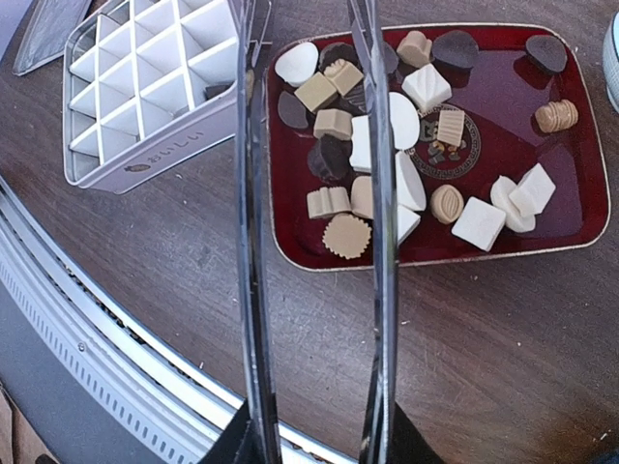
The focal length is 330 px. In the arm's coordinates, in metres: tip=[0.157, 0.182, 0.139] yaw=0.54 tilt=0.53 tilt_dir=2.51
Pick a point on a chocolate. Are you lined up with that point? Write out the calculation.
Chocolate: pixel (546, 52)
Going straight down, the gripper lands at: (361, 320)
Gap right in the image ≈ 0.152 m
Gap up in the image ≈ 0.185 m
Image right, in the arm's axes = (cos(yaw), sin(yaw)) = (cos(0.54), sin(0.54)) = (0.858, 0.514)
Image up, in the arm's axes = (-sin(yaw), cos(yaw)) = (-0.514, 0.858)
Move = gap right × image right + gap up × image up = 0.152 × (0.858, 0.514) + 0.185 × (-0.514, 0.858) = (0.035, 0.237) m
Goal = tip + move = (0.157, 0.182) + (0.035, 0.237) = (0.192, 0.419) m
Distance to move = √(0.035² + 0.237²) = 0.240 m
Lined up (within 0.02 m)? 0.240 ≥ 0.02, so no
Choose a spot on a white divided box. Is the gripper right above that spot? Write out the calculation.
White divided box: pixel (142, 60)
Going straight down, the gripper lands at: (361, 320)
Gap right in the image ≈ -0.163 m
Gap up in the image ≈ 0.206 m
Image right, in the arm's axes = (cos(yaw), sin(yaw)) = (cos(0.54), sin(0.54)) = (0.858, 0.514)
Image up, in the arm's axes = (-sin(yaw), cos(yaw)) = (-0.514, 0.858)
Move = gap right × image right + gap up × image up = -0.163 × (0.858, 0.514) + 0.206 × (-0.514, 0.858) = (-0.246, 0.093) m
Goal = tip + move = (0.157, 0.182) + (-0.246, 0.093) = (-0.089, 0.275) m
Distance to move = √((-0.246)² + 0.093²) = 0.263 m
Lined up (within 0.02 m)? 0.263 ≥ 0.02, so no
